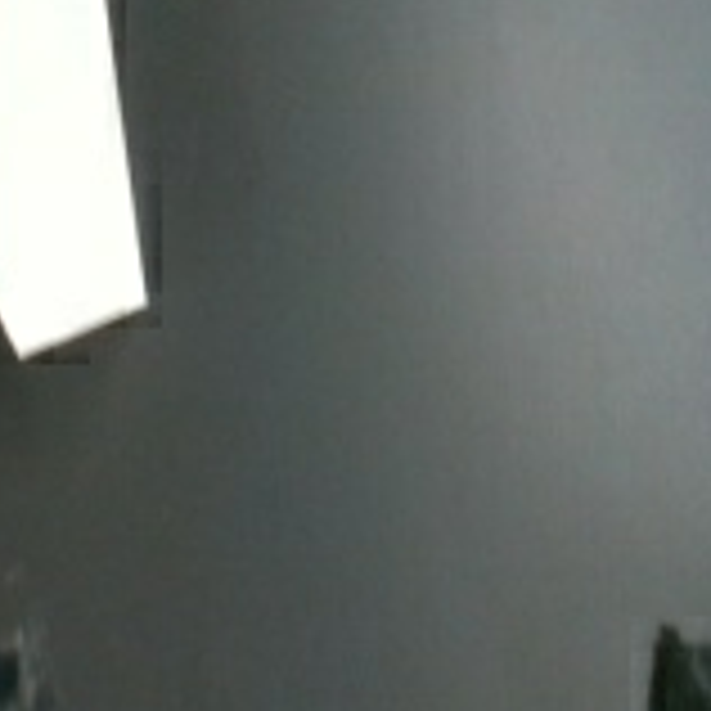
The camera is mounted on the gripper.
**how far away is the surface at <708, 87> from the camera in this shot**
Somewhere near 20.9 centimeters.

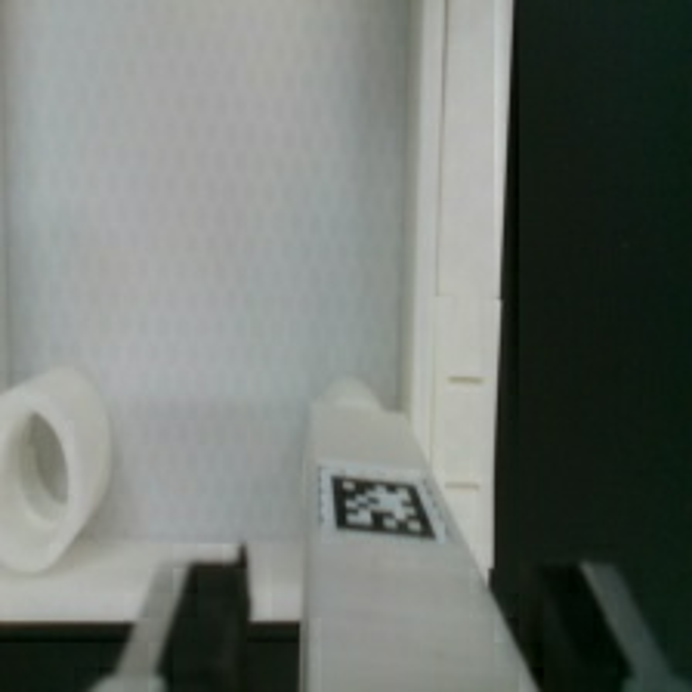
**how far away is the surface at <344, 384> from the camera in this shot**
Somewhere near 18.0 centimeters.

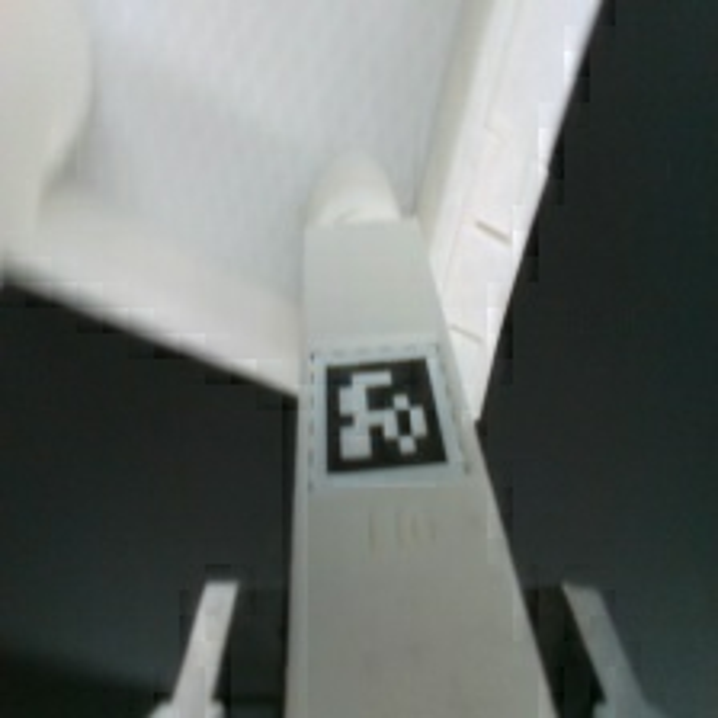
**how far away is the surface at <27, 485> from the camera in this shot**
Somewhere near 18.9 centimeters.

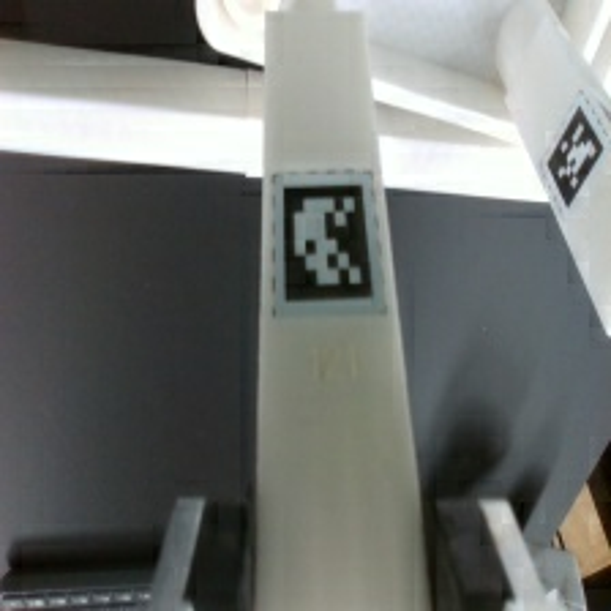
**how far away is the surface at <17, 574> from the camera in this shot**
Somewhere near 44.8 centimeters.

